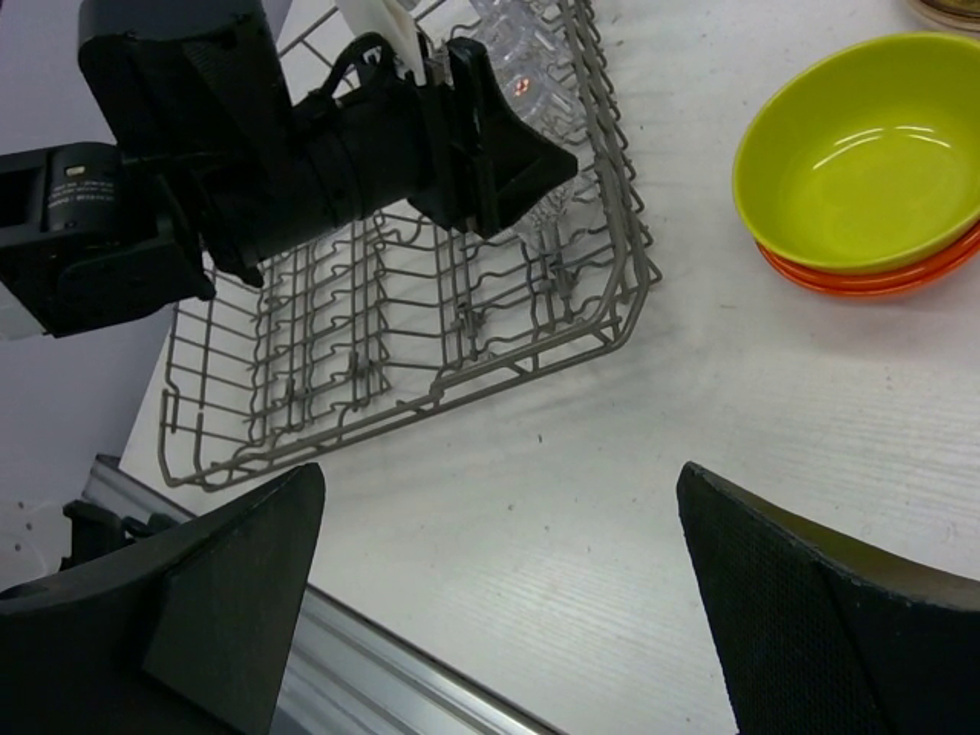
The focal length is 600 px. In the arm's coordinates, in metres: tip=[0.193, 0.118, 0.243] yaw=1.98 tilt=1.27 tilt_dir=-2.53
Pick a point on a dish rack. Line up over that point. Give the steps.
Dish rack: at (395, 320)
Where the gripper would land: (738, 523)
Error right in the image: about -0.263 m
Error up in the image: about 0.186 m
Image right, in the arm's axes = (cos(yaw), sin(yaw)) = (cos(1.98), sin(1.98)) = (-0.398, 0.917)
Image up, in the arm's axes = (-sin(yaw), cos(yaw)) = (-0.917, -0.398)
Move = error right * image right + error up * image up = -0.263 * (-0.398, 0.917) + 0.186 * (-0.917, -0.398) = (-0.066, -0.315) m
New position = tip + move = (0.193, 0.118) + (-0.066, -0.315) = (0.127, -0.197) m
Distance to move = sqrt((-0.066)^2 + (-0.315)^2) = 0.322 m
Already lined up (within 0.02 m)? 0.322 >= 0.02, so no
